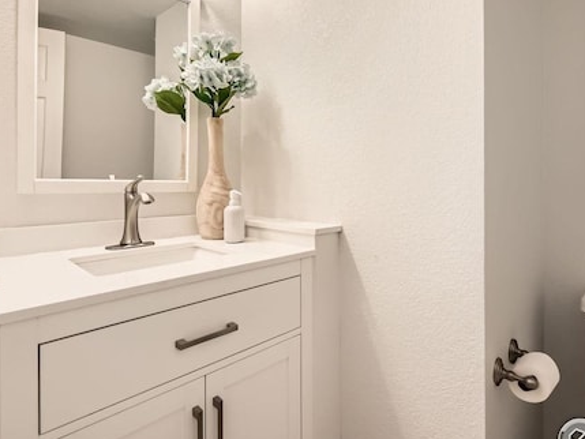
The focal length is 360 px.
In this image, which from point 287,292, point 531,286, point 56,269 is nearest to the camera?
point 56,269

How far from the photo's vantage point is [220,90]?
1237 millimetres

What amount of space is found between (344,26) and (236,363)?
3.45 feet

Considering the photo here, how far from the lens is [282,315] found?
103 centimetres

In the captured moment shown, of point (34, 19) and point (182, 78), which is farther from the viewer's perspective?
point (182, 78)

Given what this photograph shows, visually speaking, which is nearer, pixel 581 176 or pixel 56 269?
pixel 56 269

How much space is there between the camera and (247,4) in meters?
1.45

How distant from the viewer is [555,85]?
49.3 inches

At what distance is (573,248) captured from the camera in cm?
128

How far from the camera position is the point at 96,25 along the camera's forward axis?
111cm

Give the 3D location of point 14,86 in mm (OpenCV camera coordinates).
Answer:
(-777, -373, 966)

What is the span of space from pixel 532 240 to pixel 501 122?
489 millimetres

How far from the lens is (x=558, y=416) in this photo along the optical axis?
134 centimetres

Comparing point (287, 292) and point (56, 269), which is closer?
point (56, 269)

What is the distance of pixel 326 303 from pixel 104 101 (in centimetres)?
98

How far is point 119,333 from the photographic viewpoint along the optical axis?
709mm

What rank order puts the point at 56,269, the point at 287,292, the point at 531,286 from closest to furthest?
1. the point at 56,269
2. the point at 287,292
3. the point at 531,286

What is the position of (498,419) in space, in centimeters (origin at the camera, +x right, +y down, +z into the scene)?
(55, 53, 101)

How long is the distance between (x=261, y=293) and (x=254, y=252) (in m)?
0.14

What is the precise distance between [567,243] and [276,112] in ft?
3.79

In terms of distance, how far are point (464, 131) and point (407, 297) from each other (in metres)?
0.48

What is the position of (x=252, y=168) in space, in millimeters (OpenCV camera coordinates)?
(-165, -216, 1468)

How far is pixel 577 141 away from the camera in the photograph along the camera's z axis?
1.23m
